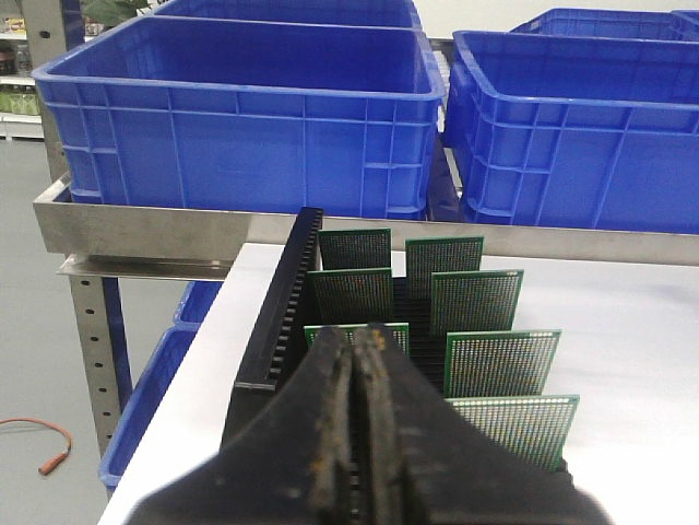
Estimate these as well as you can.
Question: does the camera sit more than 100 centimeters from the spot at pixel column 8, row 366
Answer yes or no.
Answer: yes

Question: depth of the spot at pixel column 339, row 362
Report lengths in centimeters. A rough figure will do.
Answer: 11 centimeters

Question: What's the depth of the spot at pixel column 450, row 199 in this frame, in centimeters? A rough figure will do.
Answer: 66 centimeters

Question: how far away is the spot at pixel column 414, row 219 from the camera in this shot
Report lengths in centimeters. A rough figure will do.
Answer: 62 centimeters

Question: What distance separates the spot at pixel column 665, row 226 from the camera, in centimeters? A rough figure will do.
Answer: 61 centimeters

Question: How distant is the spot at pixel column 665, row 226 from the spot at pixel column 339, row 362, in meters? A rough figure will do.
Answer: 0.62 meters

